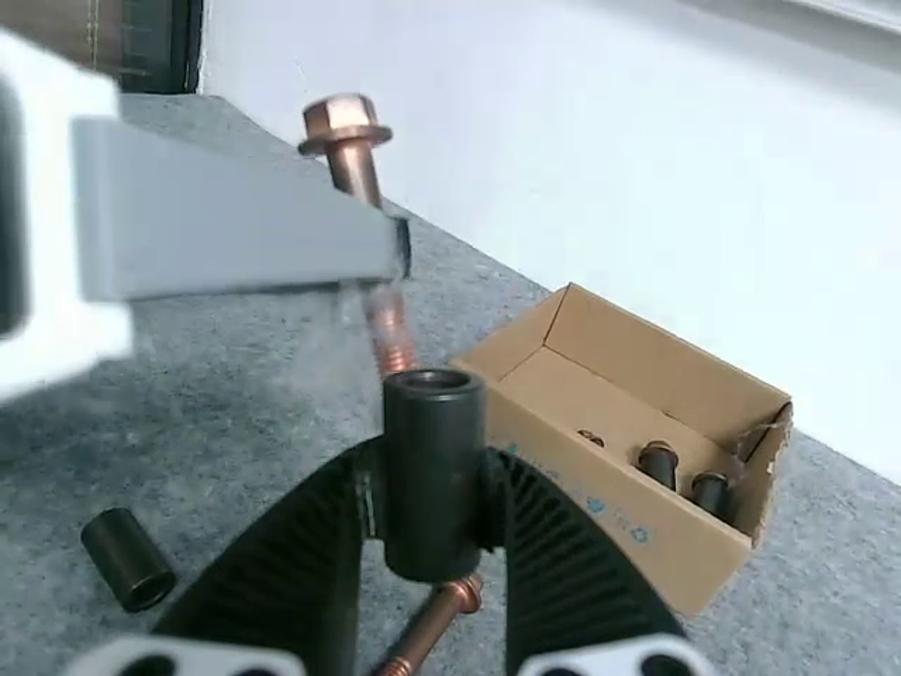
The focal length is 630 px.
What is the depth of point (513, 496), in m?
0.109
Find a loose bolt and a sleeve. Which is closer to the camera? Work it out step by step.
Loose bolt: pixel (430, 628), depth: about 22.7 cm
Sleeve: pixel (430, 471), depth: about 11.0 cm
Compare the depths: 11.0 < 22.7
Answer: sleeve
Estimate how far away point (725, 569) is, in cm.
25.6
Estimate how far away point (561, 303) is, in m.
0.415
